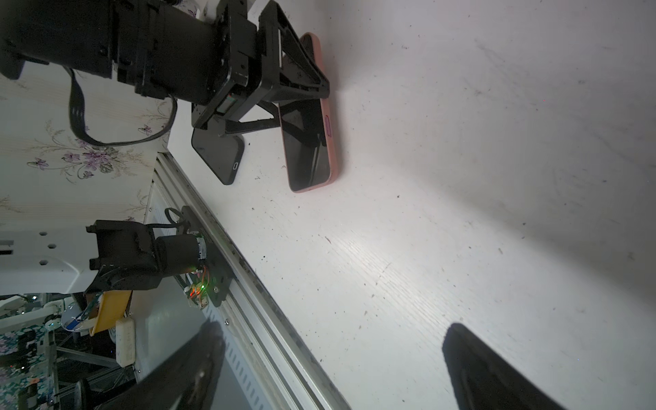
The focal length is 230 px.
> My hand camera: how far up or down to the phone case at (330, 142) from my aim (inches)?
1.3in up.
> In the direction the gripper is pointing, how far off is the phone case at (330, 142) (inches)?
7.0in.
